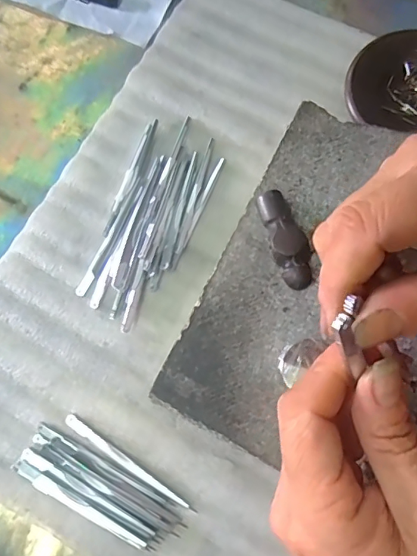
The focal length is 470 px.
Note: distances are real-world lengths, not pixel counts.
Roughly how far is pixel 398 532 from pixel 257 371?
5.36 inches

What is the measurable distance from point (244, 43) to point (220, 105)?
0.222 feet

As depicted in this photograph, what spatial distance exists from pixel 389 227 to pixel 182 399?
183 millimetres

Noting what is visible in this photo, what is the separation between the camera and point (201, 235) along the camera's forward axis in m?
0.37

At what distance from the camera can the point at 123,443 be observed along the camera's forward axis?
339 mm

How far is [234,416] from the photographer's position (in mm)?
285

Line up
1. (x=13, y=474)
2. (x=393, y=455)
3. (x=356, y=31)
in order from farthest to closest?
(x=356, y=31) → (x=13, y=474) → (x=393, y=455)

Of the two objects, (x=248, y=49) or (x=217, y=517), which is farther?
(x=248, y=49)

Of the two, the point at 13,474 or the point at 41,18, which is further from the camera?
the point at 41,18

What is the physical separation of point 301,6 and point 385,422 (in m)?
0.39

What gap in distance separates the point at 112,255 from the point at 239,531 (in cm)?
21.2

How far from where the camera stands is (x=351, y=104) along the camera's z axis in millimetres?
381

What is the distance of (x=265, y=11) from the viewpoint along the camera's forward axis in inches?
16.48

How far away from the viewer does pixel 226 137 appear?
39.0cm

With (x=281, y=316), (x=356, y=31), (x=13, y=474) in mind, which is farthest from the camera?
(x=356, y=31)

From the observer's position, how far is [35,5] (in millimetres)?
434

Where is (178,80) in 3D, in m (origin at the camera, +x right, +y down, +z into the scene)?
(-0.026, -0.173, 0.405)

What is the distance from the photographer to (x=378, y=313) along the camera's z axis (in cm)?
15.7

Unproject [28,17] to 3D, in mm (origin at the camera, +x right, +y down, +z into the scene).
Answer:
(-167, -242, 429)

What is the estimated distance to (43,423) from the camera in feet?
1.13

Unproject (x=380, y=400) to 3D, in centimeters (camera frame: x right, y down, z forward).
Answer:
(6.2, 4.4, 17.0)

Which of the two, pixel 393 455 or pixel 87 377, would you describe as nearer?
pixel 393 455

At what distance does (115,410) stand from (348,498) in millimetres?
217
